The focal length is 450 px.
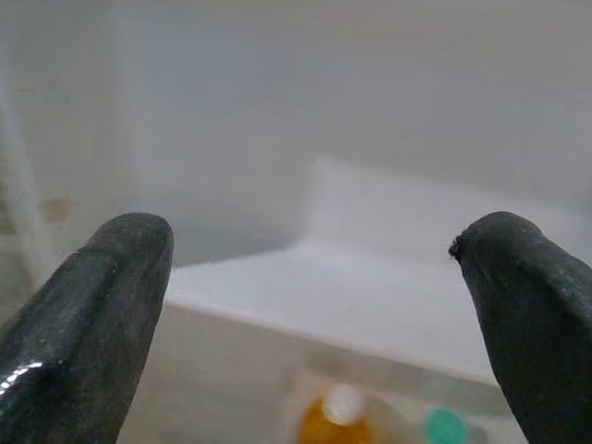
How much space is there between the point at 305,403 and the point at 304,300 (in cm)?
14.3

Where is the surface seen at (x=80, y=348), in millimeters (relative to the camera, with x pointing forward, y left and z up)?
(58, 29, -17)

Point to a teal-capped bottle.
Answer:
[444,433]

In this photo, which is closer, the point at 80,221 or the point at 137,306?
the point at 137,306

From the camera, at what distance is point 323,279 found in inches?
10.63

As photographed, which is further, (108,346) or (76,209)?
(76,209)

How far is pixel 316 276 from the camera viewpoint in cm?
27.2

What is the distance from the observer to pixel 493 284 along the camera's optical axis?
0.285 ft

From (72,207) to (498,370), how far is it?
24.0 centimetres

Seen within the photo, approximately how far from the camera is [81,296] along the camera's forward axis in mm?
63

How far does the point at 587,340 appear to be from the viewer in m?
0.06

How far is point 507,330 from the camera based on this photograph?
0.268 feet

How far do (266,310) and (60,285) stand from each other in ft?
0.63

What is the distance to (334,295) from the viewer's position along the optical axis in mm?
263

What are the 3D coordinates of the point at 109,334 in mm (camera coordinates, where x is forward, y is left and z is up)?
(65, 28, -17)

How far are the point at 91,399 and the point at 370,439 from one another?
348 millimetres

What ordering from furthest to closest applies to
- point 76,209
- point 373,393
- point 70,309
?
point 373,393 > point 76,209 > point 70,309

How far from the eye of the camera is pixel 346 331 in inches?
9.72
